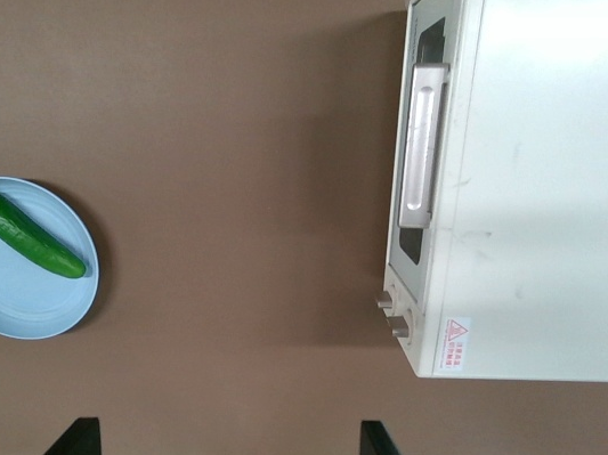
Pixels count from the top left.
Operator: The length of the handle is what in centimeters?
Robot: 13.4 cm
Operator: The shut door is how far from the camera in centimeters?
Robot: 44.7 cm
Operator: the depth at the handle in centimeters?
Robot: 36.3 cm
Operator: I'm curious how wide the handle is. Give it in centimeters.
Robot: 2.4 cm
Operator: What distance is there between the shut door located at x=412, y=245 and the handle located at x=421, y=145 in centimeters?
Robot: 11.7 cm
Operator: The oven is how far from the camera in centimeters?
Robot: 35.4 cm
